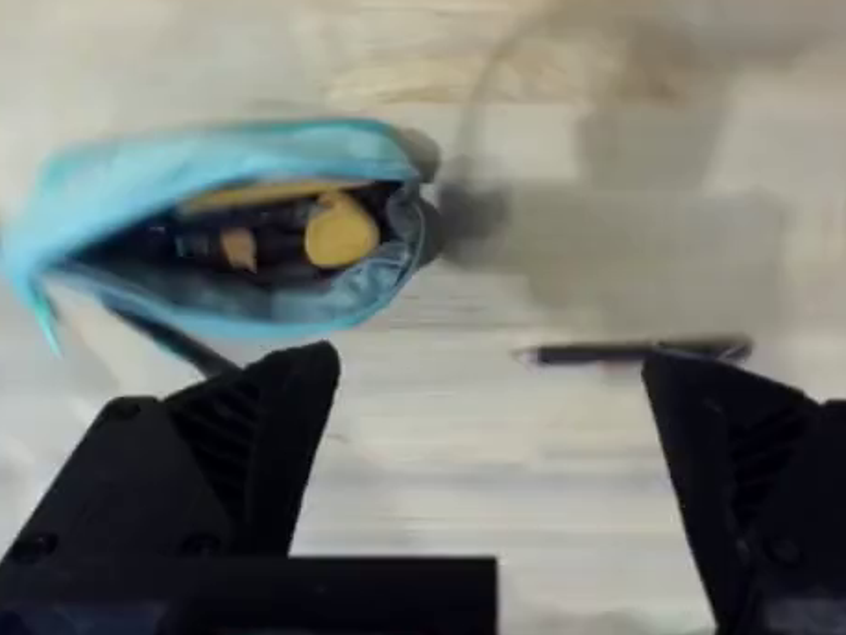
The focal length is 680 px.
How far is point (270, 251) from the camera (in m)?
0.389
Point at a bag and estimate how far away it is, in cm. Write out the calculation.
Position in the image: (115, 183)
Endpoints: (1, 241), (426, 223)
Apparent size = √((426 - 1)² + (241 - 223)²) = 425 px
Physical size ≈ 21.7 cm
Distance = focal length · physical size / apparent size = 680 · 21.7 / 425 = 34.7 cm
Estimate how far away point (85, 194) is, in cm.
35.8
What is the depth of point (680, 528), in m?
0.451
